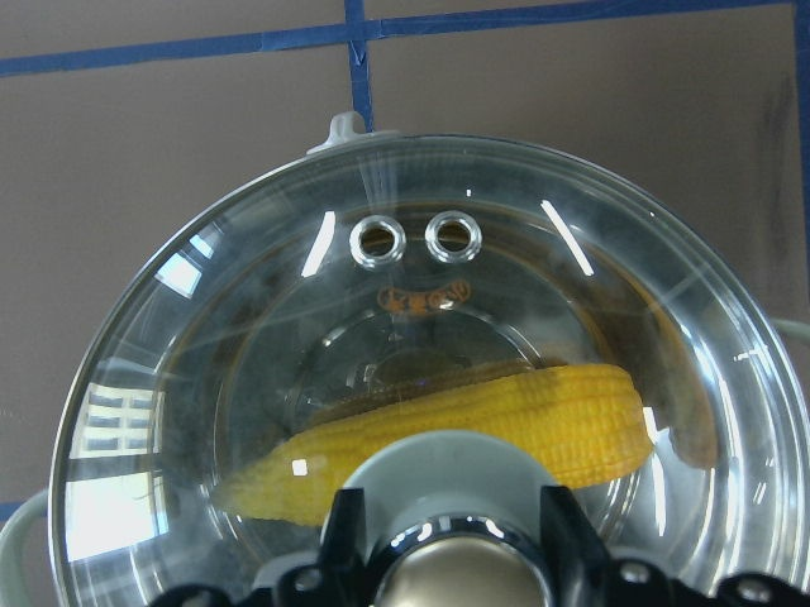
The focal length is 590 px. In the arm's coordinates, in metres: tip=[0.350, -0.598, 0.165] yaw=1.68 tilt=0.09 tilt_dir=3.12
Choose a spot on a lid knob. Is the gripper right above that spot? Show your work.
Lid knob: at (448, 579)
Spot straight below the gripper: (452, 519)
Gap right in the picture ~ -0.004 m
Gap up in the picture ~ -0.001 m
Picture right, in the arm's axes = (cos(yaw), sin(yaw)) = (cos(1.68), sin(1.68)) = (-0.109, 0.994)
Picture up, in the arm's axes = (-sin(yaw), cos(yaw)) = (-0.994, -0.109)
Move = gap right * picture right + gap up * picture up = -0.004 * (-0.109, 0.994) + (-0.001) * (-0.994, -0.109) = (0.001, -0.004) m
Target = tip + move = (0.350, -0.598) + (0.001, -0.004) = (0.351, -0.602) m
Distance to move = sqrt(0.001**2 + (-0.004)**2) = 0.004 m
Lined up (within 0.02 m)? 0.004 < 0.02, so yes
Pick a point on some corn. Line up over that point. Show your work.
Corn: at (505, 416)
Spot straight below the gripper: (452, 519)
Gap right in the picture ~ 0.027 m
Gap up in the picture ~ 0.013 m
Picture right, in the arm's axes = (cos(yaw), sin(yaw)) = (cos(1.68), sin(1.68)) = (-0.109, 0.994)
Picture up, in the arm's axes = (-sin(yaw), cos(yaw)) = (-0.994, -0.109)
Move = gap right * picture right + gap up * picture up = 0.027 * (-0.109, 0.994) + 0.013 * (-0.994, -0.109) = (-0.016, 0.025) m
Target = tip + move = (0.350, -0.598) + (-0.016, 0.025) = (0.334, -0.573) m
Distance to move = sqrt((-0.016)**2 + 0.025**2) = 0.030 m
Lined up before moving (within 0.02 m)? 0.030 >= 0.02, so no
